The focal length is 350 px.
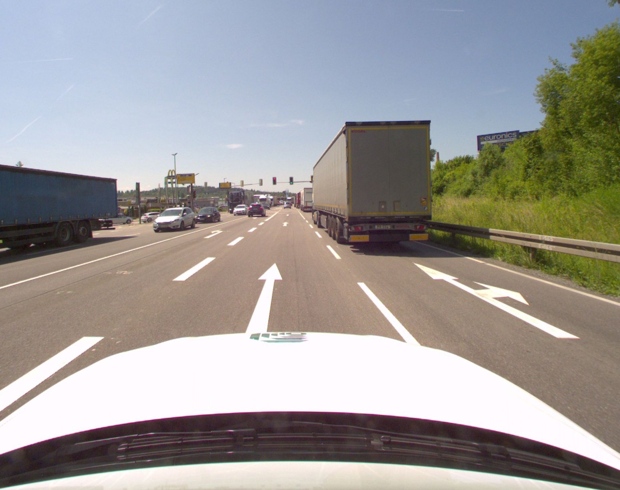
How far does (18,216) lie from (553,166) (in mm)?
31203

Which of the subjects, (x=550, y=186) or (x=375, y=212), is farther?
(x=550, y=186)

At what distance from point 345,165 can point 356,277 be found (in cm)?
442

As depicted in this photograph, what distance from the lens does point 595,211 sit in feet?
45.8

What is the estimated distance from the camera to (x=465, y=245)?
11970 millimetres

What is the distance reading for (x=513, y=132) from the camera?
68.5 metres

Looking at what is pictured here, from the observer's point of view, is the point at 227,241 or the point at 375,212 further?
the point at 227,241

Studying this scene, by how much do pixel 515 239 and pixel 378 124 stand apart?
4574 millimetres

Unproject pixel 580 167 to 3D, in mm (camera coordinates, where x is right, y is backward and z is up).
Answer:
(17730, -24715, 5220)

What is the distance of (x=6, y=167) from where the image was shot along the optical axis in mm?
10573

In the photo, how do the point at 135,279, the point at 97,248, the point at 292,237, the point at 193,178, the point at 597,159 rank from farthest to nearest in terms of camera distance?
the point at 193,178 → the point at 597,159 → the point at 292,237 → the point at 97,248 → the point at 135,279

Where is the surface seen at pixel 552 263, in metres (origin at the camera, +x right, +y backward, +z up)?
(5.23, -8.33, -0.34)

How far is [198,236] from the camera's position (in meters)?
15.9

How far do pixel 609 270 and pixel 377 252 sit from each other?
513cm

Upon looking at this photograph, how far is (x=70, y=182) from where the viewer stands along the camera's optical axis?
1407 cm

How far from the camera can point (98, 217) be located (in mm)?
16170

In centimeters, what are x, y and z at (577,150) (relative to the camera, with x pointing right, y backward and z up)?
(1956, -2736, 704)

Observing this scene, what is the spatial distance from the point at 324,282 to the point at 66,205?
13.0 m

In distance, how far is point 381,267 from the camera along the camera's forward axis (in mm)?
8642

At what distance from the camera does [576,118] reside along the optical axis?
22.9 m

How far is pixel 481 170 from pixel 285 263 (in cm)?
4131

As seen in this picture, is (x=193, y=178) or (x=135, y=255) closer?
(x=135, y=255)

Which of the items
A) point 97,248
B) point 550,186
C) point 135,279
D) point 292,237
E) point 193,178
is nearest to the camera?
point 135,279
